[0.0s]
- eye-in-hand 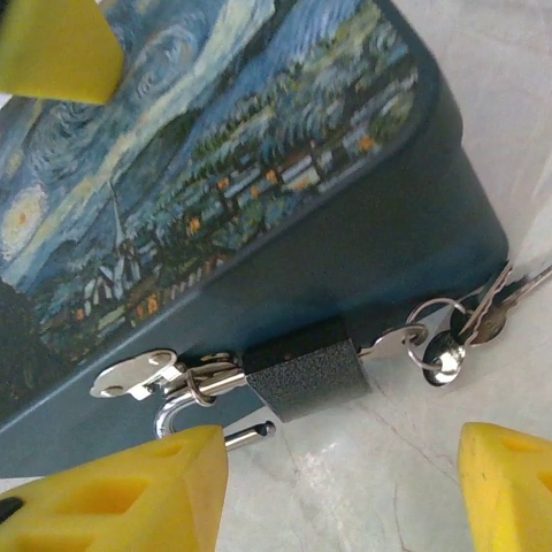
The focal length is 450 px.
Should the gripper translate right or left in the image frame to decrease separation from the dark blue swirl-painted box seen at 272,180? Left
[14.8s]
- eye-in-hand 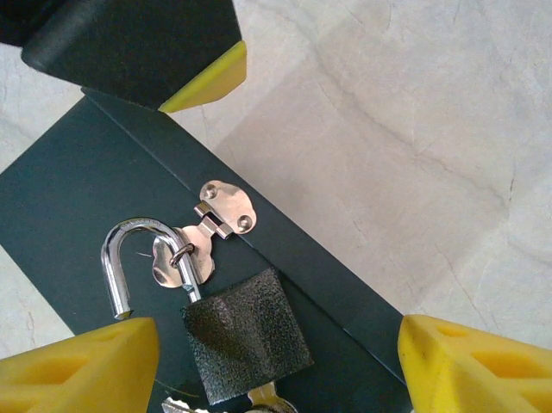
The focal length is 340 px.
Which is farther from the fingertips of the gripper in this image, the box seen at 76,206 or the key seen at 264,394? The box
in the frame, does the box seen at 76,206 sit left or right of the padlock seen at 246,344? Left
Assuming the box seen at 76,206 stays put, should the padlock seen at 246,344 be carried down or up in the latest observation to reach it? Up
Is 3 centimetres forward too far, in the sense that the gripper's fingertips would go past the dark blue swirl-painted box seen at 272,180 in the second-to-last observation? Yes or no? Yes
